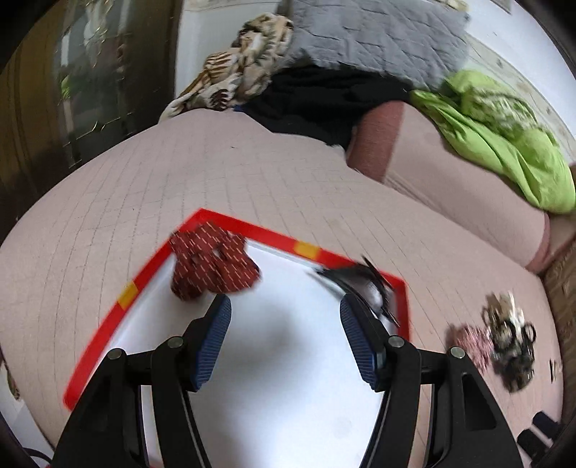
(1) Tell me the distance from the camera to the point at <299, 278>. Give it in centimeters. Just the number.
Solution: 23.9
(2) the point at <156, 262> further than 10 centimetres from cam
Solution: Yes
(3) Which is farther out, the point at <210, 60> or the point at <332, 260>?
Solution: point at <210, 60>
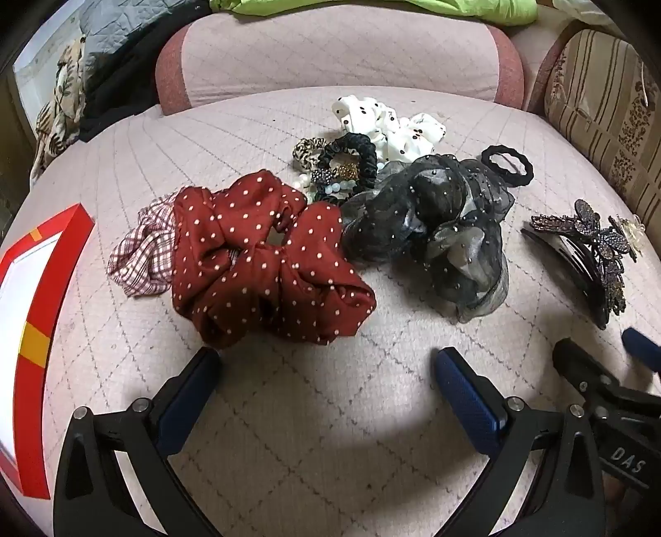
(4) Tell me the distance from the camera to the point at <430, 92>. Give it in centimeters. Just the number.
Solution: 35.3
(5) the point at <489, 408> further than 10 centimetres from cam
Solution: No
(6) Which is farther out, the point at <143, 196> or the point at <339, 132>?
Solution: point at <339, 132>
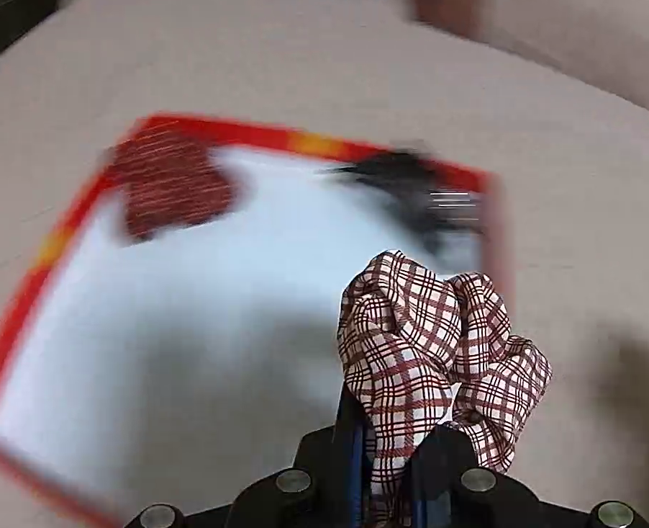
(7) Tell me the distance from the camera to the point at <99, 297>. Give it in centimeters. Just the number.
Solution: 24.5
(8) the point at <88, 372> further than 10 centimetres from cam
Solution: Yes
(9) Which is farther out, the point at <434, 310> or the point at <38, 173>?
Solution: point at <38, 173>
